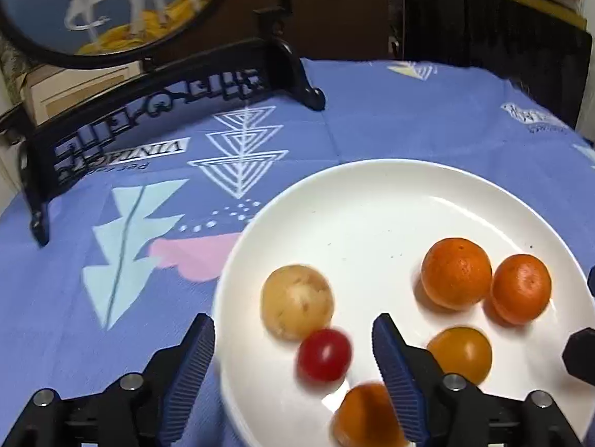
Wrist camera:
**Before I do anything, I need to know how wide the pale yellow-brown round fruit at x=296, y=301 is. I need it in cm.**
4.0

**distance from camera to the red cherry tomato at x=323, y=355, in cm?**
14.7

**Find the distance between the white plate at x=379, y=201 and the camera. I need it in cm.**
24.0

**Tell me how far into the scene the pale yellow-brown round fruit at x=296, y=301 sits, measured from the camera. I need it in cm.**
16.1

